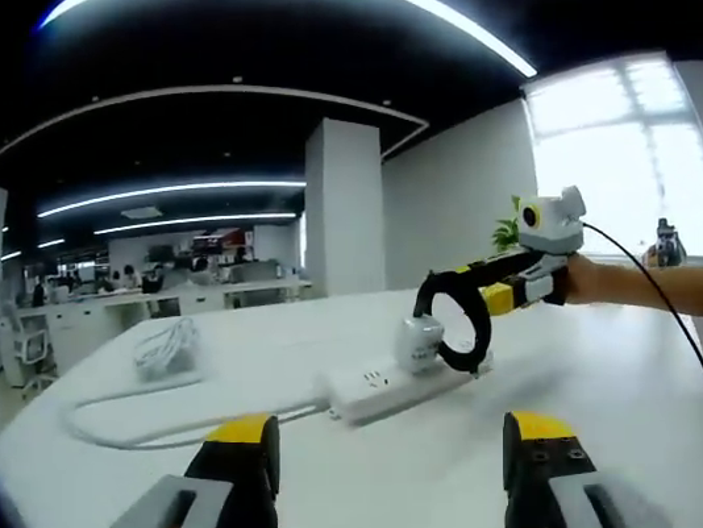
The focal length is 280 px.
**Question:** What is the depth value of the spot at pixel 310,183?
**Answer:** 325 cm

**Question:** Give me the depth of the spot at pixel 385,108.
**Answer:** 279 cm

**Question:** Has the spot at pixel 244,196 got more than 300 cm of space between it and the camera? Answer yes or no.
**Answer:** yes

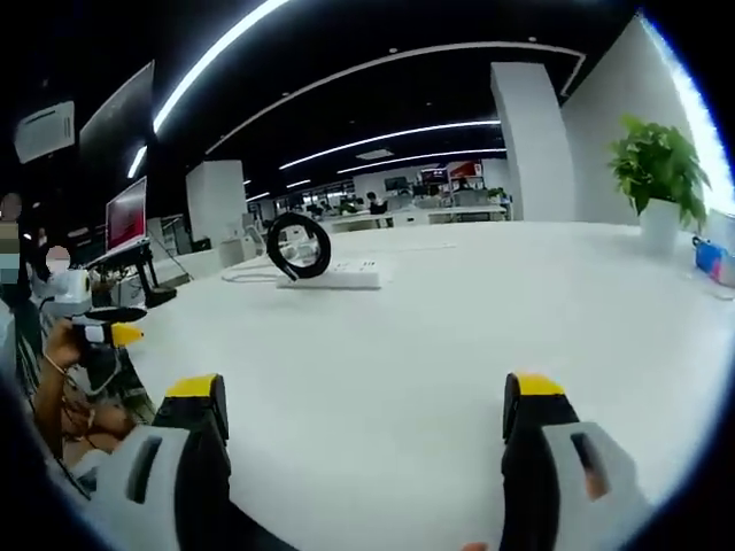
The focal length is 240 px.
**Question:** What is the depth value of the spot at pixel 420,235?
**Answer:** 78 cm

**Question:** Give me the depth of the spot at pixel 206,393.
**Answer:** 8 cm

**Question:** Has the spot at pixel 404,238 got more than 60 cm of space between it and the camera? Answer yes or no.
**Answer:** yes

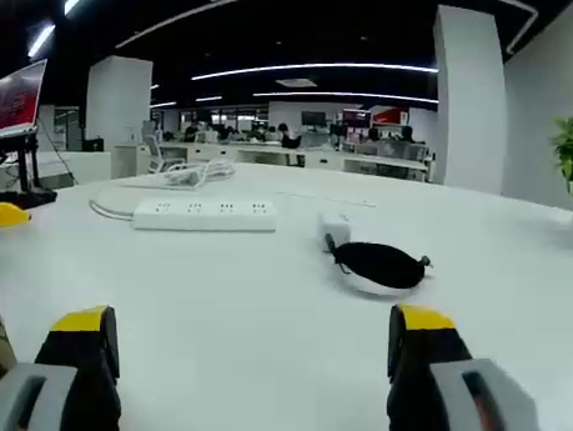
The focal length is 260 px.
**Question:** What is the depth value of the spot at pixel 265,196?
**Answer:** 57 cm

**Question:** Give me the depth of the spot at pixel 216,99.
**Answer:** 508 cm

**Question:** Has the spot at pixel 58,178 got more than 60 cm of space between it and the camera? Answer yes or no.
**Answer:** yes

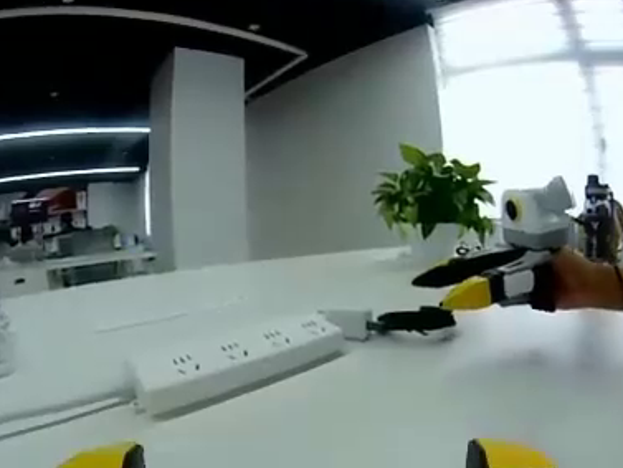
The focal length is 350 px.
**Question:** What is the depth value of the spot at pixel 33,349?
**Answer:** 33 cm

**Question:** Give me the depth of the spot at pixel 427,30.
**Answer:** 242 cm

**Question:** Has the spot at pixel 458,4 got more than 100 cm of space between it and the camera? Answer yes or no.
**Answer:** yes

